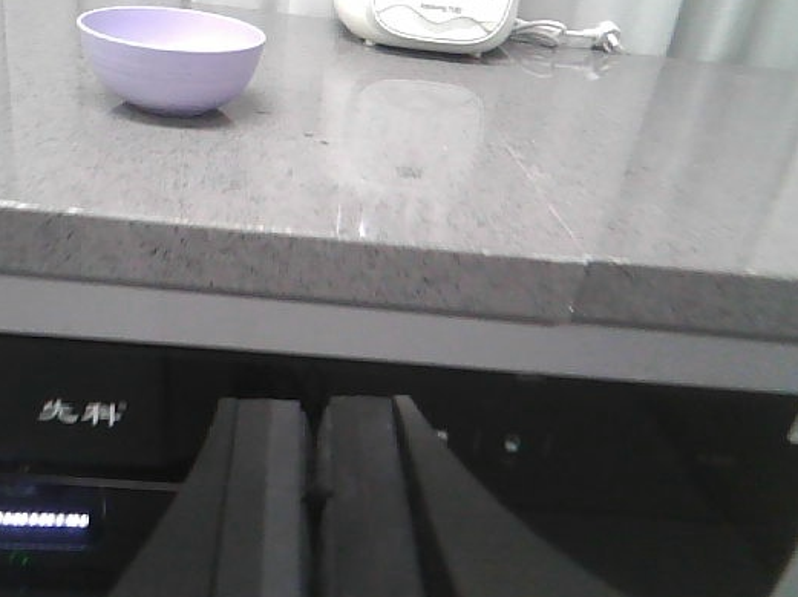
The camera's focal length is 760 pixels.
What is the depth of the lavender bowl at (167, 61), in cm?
52.6
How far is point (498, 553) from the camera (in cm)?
7.8
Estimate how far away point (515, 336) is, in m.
0.459
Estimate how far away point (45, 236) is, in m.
0.409
